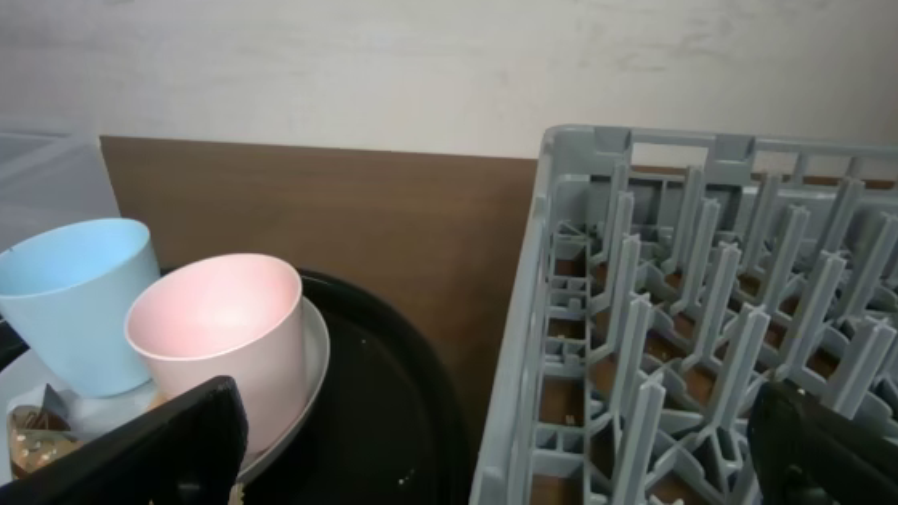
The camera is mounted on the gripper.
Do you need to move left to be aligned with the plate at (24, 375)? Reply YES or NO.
YES
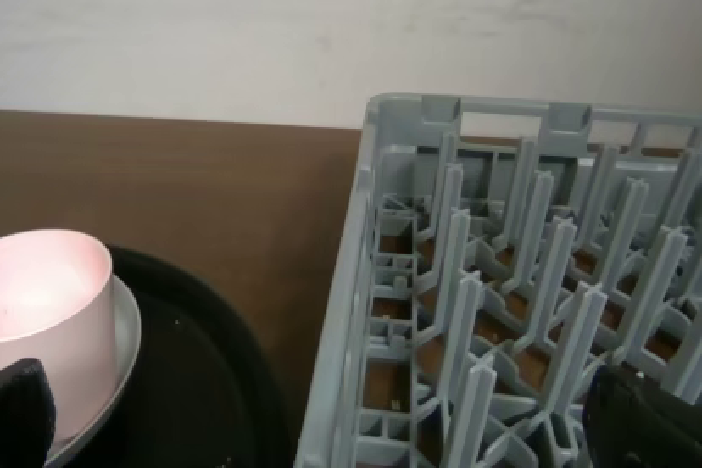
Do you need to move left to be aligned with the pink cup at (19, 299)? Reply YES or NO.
YES
